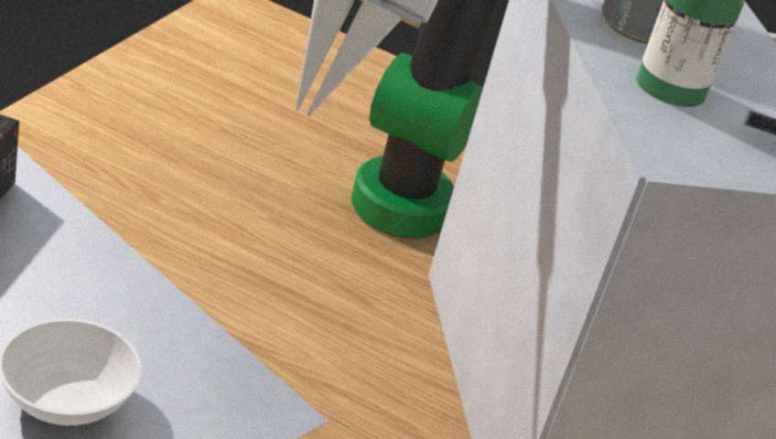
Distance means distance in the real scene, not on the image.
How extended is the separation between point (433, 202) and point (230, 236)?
8.06 inches

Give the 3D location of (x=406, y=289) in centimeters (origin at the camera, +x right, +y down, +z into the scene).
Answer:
(1.8, 6.6, 128.1)

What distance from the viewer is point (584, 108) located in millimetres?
955

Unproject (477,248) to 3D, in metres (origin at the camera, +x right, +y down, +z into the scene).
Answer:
(0.076, 0.025, 1.166)

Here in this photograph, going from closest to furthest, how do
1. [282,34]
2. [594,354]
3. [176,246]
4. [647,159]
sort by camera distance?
[647,159], [594,354], [176,246], [282,34]

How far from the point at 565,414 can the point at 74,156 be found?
606 mm

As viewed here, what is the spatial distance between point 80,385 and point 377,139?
20.26 inches

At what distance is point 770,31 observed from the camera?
3.639 m

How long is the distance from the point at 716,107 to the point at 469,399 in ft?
1.122

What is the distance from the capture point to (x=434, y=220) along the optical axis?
134.2 centimetres

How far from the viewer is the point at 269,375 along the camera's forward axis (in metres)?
1.145

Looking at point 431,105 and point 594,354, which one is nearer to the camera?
point 594,354

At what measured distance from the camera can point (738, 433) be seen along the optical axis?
100.5 centimetres

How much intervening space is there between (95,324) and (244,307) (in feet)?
0.516

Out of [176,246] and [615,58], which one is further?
[176,246]

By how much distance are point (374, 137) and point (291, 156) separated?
0.365ft

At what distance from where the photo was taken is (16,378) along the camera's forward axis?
1.059 metres

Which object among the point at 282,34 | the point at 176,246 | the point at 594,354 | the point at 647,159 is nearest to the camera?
the point at 647,159

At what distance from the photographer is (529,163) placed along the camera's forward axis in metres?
1.056

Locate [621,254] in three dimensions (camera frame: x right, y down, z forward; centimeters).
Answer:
(15.2, 2.3, 88.4)

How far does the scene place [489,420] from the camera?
1.096m

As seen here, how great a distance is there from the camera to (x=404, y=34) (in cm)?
317.3

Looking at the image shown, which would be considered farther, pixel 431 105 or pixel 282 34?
pixel 282 34
